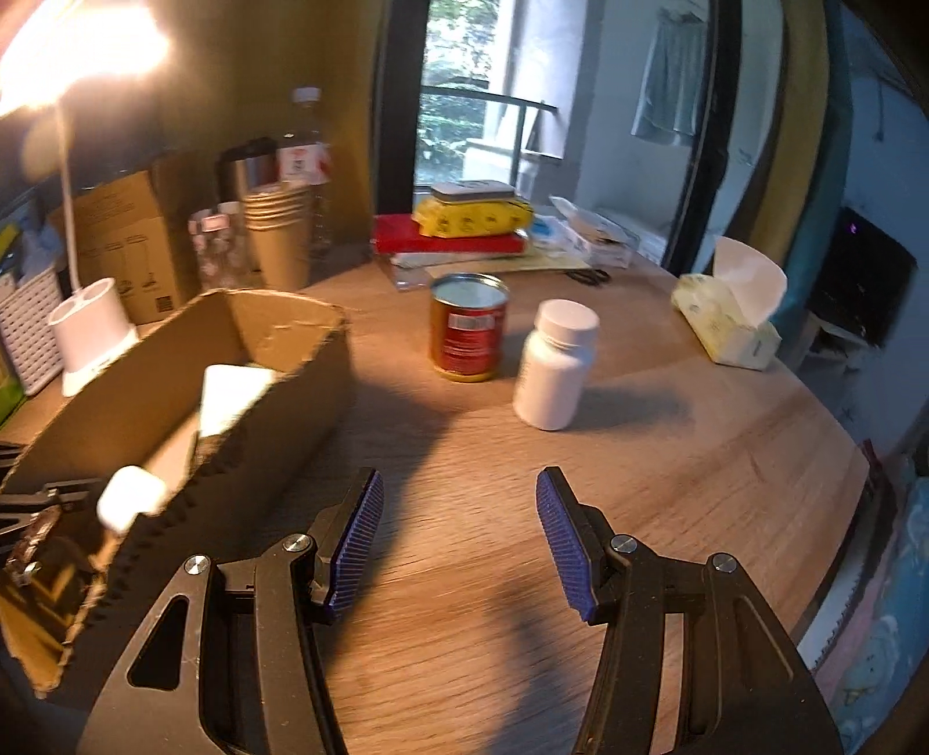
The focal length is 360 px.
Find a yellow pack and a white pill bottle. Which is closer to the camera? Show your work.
Yellow pack: at (469, 218), depth ≈ 38.2 cm
White pill bottle: at (557, 363), depth ≈ 19.5 cm
Compare the depths: 19.5 < 38.2
Closer: white pill bottle
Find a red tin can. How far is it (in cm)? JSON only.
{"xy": [466, 327], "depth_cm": 23.1}
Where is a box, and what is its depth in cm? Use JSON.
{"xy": [174, 373], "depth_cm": 19.0}
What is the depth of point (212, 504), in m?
0.114
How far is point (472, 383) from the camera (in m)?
0.260
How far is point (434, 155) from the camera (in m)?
2.159
